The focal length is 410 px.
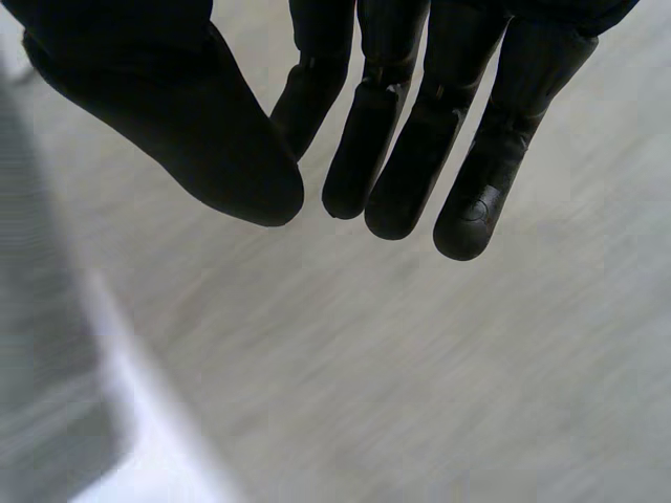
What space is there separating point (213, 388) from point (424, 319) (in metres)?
0.317

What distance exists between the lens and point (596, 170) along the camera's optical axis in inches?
22.21

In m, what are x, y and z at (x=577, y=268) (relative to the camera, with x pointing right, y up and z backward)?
(0.323, -0.027, -0.540)

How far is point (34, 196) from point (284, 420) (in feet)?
1.966

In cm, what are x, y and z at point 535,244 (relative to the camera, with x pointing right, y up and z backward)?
(27.5, 0.5, -55.6)

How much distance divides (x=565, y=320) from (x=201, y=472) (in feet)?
1.727

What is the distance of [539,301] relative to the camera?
53.9 centimetres

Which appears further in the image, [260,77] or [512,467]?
[260,77]

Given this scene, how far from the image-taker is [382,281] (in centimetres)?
58.4

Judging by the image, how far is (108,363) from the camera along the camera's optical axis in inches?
22.56

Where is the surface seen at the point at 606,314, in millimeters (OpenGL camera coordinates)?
(350, -85, -521)

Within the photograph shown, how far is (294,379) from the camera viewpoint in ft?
1.893

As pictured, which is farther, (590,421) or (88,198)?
(88,198)

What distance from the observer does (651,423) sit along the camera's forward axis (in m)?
0.487

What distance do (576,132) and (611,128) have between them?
1.84 inches

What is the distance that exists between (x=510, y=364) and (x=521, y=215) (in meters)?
0.201

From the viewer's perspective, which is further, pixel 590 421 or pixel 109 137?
pixel 109 137

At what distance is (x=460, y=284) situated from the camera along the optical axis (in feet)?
1.847

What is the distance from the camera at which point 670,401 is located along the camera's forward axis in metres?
0.488

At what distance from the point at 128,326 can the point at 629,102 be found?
81.1 cm

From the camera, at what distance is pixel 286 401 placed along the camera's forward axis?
0.572 m
